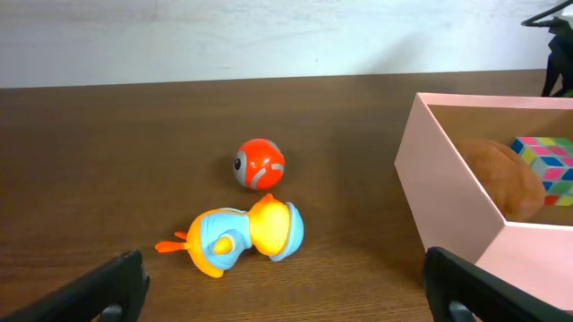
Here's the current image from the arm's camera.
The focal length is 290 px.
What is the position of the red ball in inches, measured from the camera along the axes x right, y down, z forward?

(-1.1, 0.0, 12.2)

